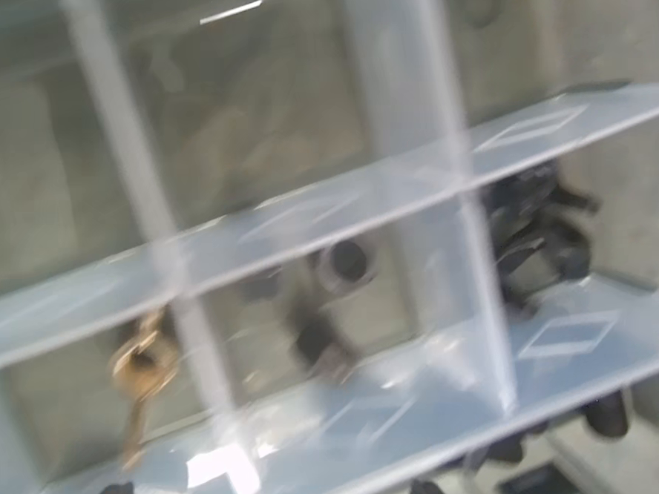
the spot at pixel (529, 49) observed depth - 18.2 cm
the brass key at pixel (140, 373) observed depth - 15.8 cm
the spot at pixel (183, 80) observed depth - 15.1 cm
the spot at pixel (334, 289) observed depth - 18.1 cm
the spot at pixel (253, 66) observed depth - 15.6 cm
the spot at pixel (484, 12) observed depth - 17.4 cm
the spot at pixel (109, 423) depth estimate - 17.0 cm
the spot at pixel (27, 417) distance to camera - 16.3 cm
